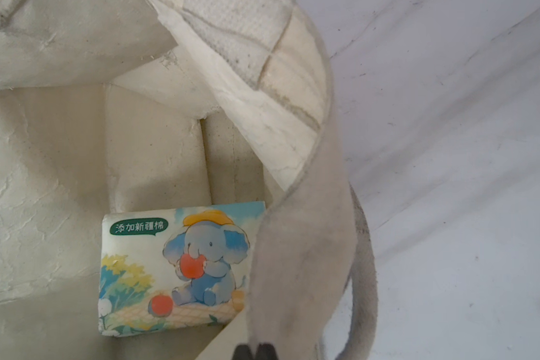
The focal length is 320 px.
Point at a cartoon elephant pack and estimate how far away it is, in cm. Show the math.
Pixel: (210, 244)
Endpoints: (199, 213), (216, 304)
Size in pixels = √((216 - 199)² + (304 - 213)²) = 93 px
Actual size ≈ 6.9 cm
Distance = focal length × actual size / size in pixels = 320 × 6.9 / 93 = 23.7 cm
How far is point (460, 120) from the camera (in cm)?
28.8
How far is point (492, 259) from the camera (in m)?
0.259
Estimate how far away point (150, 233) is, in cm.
26.5
